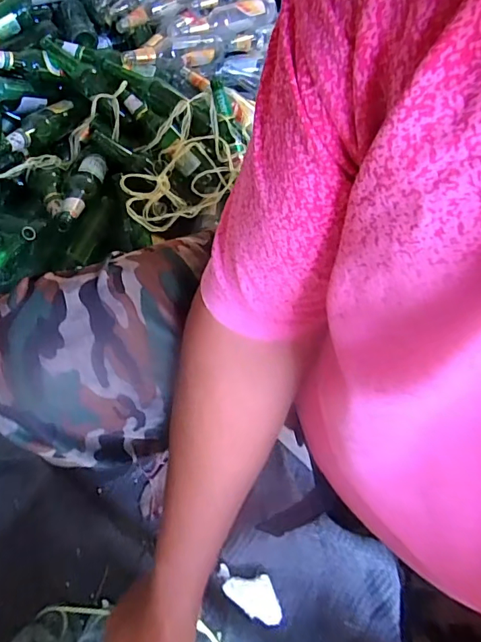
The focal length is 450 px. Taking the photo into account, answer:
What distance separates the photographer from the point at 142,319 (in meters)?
0.367

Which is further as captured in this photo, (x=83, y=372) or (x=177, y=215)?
(x=177, y=215)

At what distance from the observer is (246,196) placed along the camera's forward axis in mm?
269

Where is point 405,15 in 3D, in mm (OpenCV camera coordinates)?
(61, -114, 154)

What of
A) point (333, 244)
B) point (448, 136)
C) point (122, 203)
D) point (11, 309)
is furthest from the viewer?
point (122, 203)

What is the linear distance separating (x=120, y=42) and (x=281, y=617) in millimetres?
1171

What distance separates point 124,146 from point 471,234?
77.9cm

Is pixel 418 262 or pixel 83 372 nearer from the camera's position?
pixel 418 262

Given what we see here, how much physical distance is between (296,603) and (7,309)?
658mm

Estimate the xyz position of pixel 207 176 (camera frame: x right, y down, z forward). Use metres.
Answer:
(-0.071, -0.307, 0.883)

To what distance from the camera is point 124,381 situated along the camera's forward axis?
370 millimetres

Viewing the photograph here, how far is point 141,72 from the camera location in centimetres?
82.2

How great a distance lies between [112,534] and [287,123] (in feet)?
2.416

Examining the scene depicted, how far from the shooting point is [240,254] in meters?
0.294

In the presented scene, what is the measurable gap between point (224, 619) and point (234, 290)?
0.598m

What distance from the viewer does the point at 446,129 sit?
0.165 metres

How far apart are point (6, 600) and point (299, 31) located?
83.3cm

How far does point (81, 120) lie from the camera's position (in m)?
0.809

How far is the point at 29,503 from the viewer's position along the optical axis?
2.523 feet

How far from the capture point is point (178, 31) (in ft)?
2.860

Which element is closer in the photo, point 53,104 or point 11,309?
point 11,309

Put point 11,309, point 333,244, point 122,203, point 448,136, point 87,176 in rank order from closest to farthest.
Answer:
point 448,136, point 333,244, point 11,309, point 87,176, point 122,203

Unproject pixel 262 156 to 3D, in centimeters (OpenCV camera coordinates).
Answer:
(1.1, -9.5, 24.3)
